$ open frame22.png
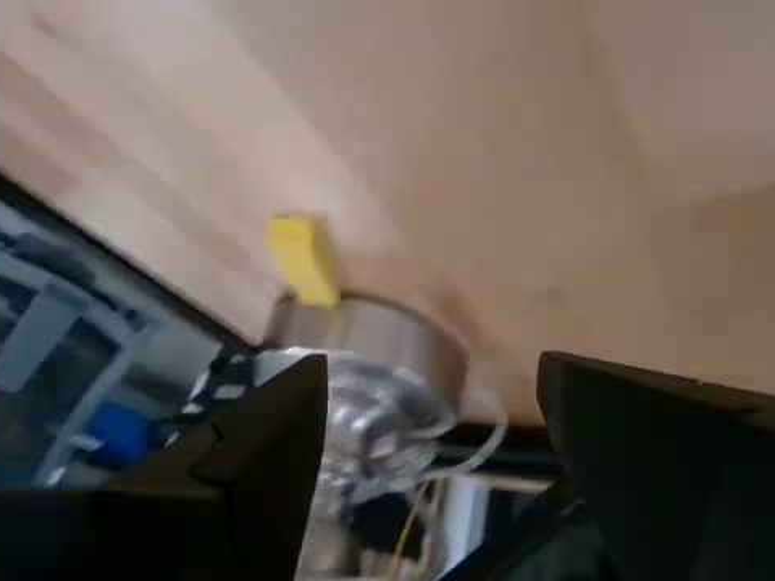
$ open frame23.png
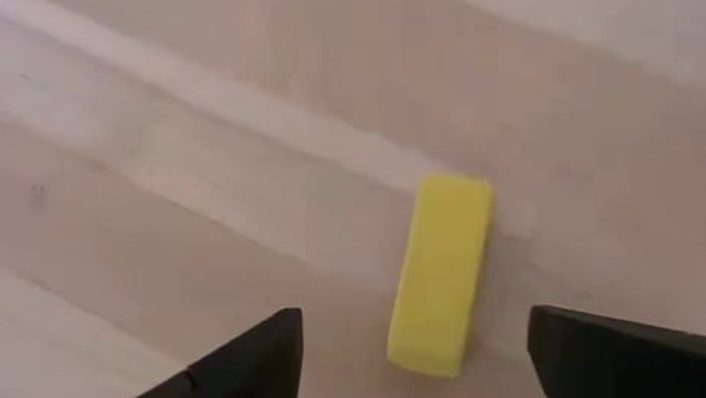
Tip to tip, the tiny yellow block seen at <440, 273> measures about 58 mm.
